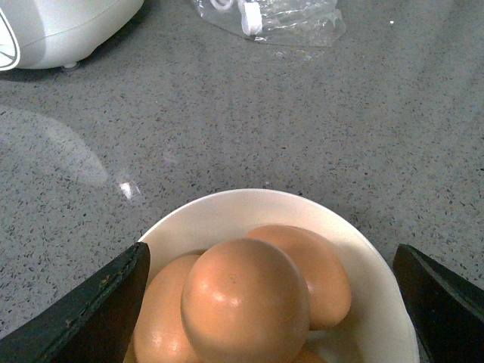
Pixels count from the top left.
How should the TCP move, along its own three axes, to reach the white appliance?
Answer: 17.6 centimetres to the left, 5.5 centimetres up and 20.5 centimetres forward
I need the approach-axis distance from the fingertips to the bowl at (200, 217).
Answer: approx. 4.1 centimetres
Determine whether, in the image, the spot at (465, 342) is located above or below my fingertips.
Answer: below
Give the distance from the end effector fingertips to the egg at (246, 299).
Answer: approx. 2.5 centimetres
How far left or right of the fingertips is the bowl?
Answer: 2.8 centimetres to the left
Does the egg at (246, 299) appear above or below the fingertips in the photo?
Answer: below
